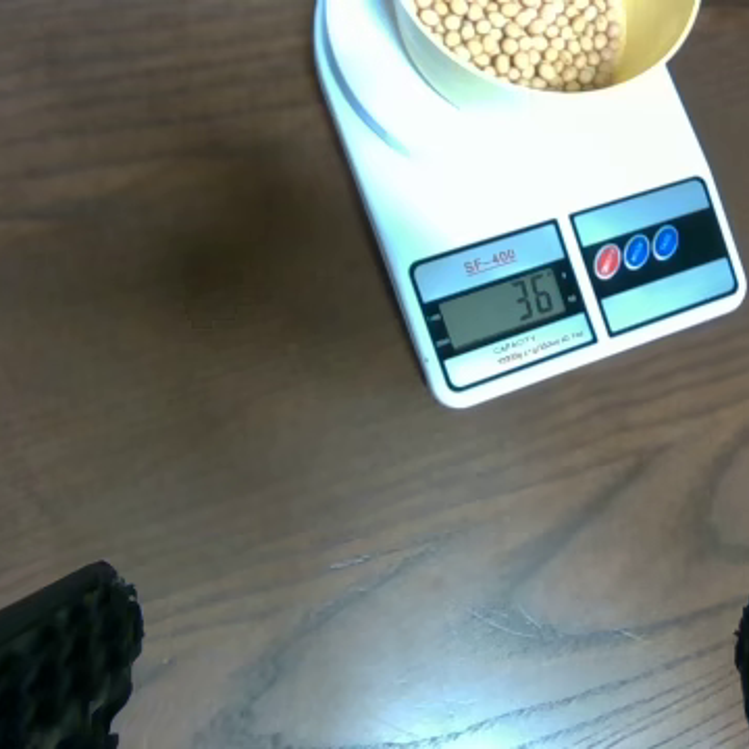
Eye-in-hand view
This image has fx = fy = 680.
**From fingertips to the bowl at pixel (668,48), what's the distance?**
Approximately 21.7 centimeters.

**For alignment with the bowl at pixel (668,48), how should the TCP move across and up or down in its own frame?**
7.7 centimeters right / 7.1 centimeters up.

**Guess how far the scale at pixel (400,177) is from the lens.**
Approximately 27.5 centimeters.

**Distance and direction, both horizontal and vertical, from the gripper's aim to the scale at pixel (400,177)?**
1.9 centimeters left / 2.3 centimeters up.

